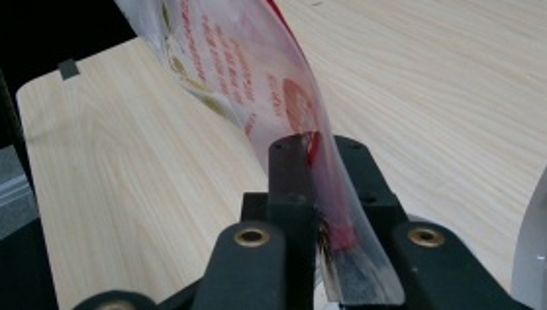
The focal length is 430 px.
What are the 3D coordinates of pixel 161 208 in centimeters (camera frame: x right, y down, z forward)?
(-8.8, 4.2, 33.7)

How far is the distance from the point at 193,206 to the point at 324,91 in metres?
0.171

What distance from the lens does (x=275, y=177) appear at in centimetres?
9.1

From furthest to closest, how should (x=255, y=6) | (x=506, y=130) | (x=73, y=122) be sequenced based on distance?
(x=73, y=122)
(x=506, y=130)
(x=255, y=6)

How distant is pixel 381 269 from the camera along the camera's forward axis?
0.237ft

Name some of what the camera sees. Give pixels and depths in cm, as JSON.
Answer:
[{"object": "bag", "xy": [226, 34], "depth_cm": 11.4}]

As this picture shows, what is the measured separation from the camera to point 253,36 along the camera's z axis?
10.4cm

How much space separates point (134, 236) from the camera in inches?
12.71

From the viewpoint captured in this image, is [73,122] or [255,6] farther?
[73,122]

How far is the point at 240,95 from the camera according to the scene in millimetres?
132

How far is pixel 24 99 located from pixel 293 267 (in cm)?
51.5

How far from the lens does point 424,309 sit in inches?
2.41

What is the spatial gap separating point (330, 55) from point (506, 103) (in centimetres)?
17.9

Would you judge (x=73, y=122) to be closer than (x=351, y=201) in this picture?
No

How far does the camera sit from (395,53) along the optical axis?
437mm

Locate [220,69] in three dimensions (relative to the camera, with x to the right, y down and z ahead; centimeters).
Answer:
(-1.6, -2.6, 13.1)

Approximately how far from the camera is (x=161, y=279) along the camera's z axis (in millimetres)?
292

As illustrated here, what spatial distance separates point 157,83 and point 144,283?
0.247m
